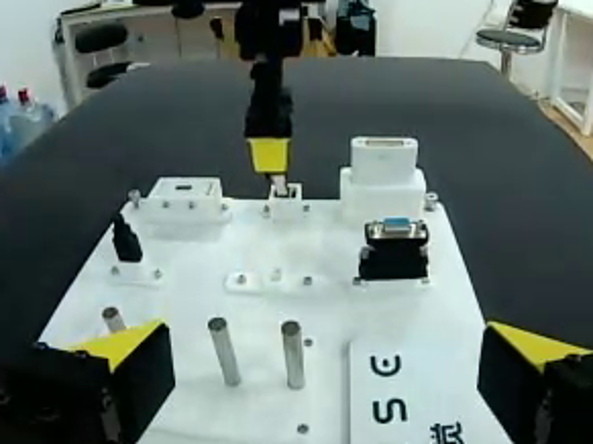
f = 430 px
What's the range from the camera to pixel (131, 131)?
Estimated at 19.5 inches.
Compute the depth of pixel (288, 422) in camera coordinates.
Its depth is about 7.0 inches.
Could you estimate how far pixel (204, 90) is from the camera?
Depth: 24.1 inches.
